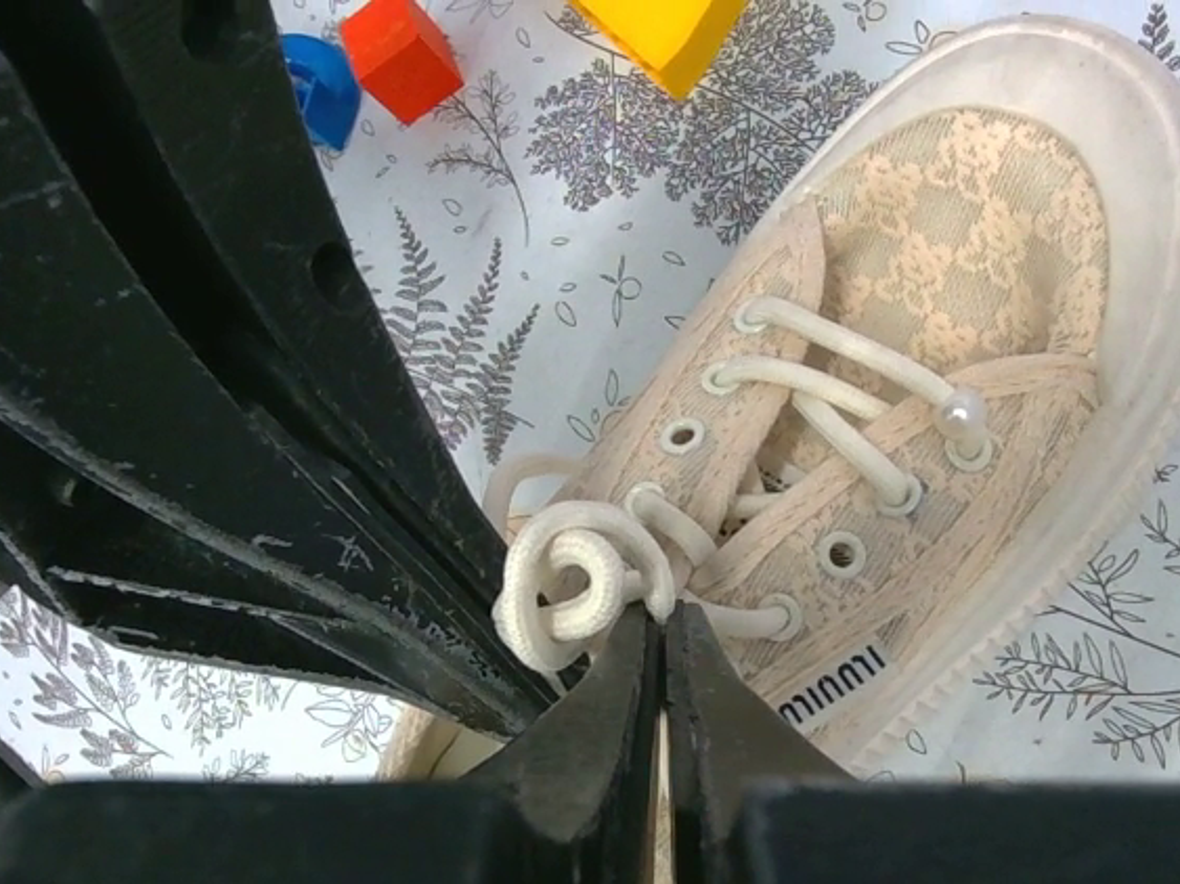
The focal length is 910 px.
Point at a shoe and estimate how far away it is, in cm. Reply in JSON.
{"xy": [872, 461], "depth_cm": 16.2}
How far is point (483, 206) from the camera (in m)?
0.28
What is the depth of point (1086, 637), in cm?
20.2
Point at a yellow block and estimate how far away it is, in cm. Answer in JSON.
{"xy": [663, 51], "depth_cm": 25.1}
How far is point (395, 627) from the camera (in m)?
0.13
